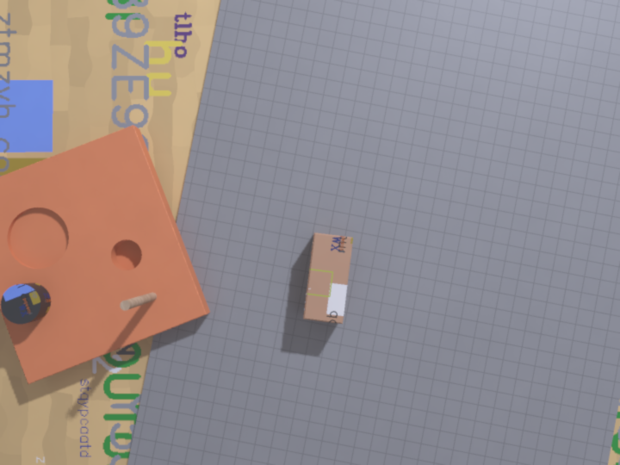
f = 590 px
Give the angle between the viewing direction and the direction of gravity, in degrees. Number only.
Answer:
1
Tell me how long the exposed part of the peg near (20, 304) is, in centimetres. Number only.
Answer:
1.6
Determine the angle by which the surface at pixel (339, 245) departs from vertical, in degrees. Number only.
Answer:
90
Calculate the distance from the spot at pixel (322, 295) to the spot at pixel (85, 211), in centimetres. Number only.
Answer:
17.0
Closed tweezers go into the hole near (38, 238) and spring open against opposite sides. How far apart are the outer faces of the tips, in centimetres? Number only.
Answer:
4.2
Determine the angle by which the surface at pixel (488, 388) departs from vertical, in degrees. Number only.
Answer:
90
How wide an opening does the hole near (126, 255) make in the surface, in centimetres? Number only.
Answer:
2.1
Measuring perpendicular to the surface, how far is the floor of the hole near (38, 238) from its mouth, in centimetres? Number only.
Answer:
0.4
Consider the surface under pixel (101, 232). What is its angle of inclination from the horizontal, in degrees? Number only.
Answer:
0
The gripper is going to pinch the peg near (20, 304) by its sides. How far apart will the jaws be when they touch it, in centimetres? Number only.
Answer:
2.6
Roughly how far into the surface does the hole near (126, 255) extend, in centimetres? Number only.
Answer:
1.1
